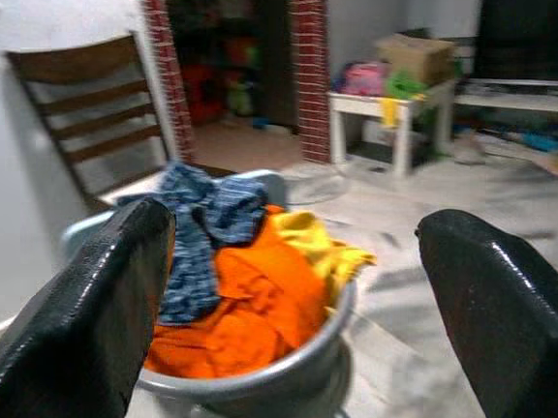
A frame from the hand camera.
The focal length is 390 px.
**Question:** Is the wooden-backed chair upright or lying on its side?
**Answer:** It is upright.

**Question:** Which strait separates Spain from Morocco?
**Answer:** The Strait of Gibraltar.

**Question:** How far is point 160,36 from where the picture was taken (mm)? Reply in plain English.
**Answer:** The scene depth at point 160,36 is 1371 millimeters.

**Question:** Tell me which of the blue checked shirt at pixel 201,223 and the grey bucket at pixel 278,393 sits nearer to the lens. Reply in plain English.
**Answer:** Weighing the blue checked shirt at pixel 201,223 against the grey bucket at pixel 278,393 for camera distance, the nearer is the grey bucket.

**Question:** Work out how far point 454,298 is from the camera's viewpoint. Answer in mm. Reply in plain English.
**Answer:** Point 454,298 appears at a camera distance of 86 millimeters.

**Question:** What's the depth to point 311,292 (mm)? Reply in plain English.
**Answer:** Looking through the camera, point 311,292 is about 475 millimeters away.

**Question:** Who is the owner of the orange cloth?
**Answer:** The photo cannot show that.

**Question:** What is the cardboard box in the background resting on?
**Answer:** The cardboard box is resting on a small white table.

